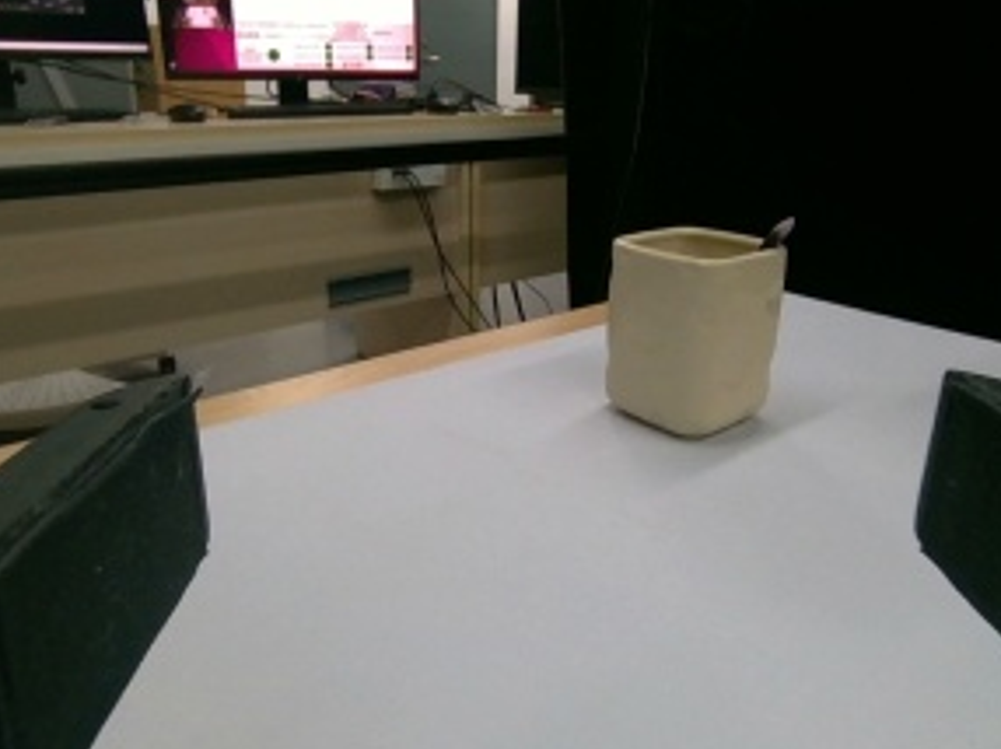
I need the width of the cup.
A) 204 millimetres B) 95 millimetres C) 439 millimetres
B
